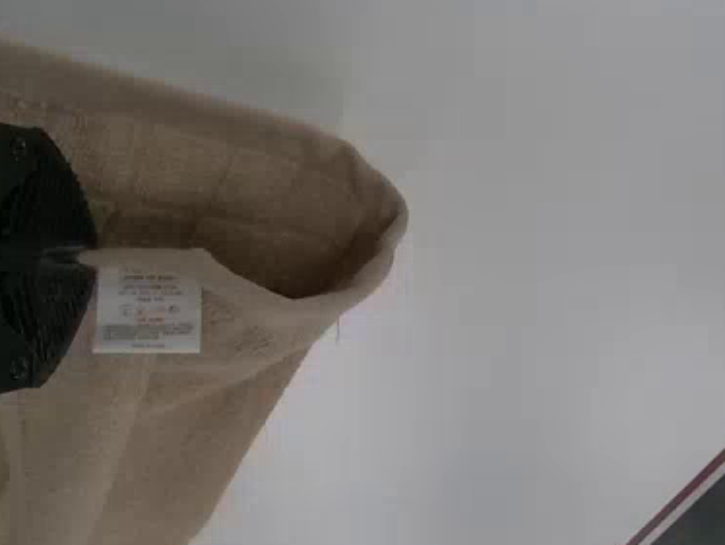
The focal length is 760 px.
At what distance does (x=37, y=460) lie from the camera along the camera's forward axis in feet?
0.987

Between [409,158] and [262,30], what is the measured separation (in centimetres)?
8.1

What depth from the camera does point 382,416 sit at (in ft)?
1.292

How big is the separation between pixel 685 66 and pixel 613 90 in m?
0.035

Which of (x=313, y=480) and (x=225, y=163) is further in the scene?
(x=313, y=480)

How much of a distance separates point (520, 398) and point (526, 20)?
0.764ft

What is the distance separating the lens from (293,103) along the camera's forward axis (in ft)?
0.839

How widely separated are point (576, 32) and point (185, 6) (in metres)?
0.146

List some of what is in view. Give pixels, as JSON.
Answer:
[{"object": "white printed label", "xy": [148, 313]}]

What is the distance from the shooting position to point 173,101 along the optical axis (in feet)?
0.785

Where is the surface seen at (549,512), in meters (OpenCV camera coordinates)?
(0.135, 0.173, 0.553)

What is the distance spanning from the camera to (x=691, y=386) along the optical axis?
20.09 inches

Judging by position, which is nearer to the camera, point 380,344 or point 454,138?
point 454,138

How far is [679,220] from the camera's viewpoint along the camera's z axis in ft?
1.257

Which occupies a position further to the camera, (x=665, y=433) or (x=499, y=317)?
(x=665, y=433)

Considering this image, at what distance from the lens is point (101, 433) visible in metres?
0.300

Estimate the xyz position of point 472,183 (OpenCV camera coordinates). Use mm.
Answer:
(45, -37, 312)

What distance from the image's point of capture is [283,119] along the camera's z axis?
258 mm
